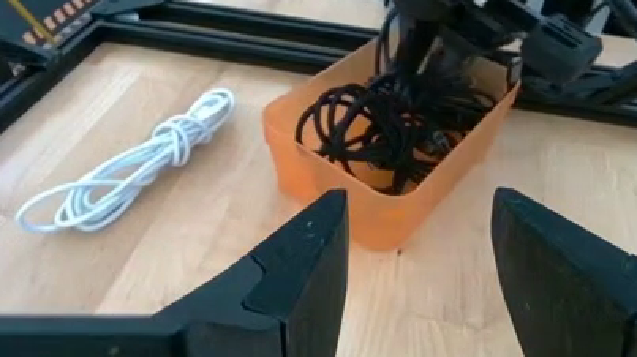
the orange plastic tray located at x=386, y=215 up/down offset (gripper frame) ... down: 4 in
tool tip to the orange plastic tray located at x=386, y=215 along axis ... 7 in
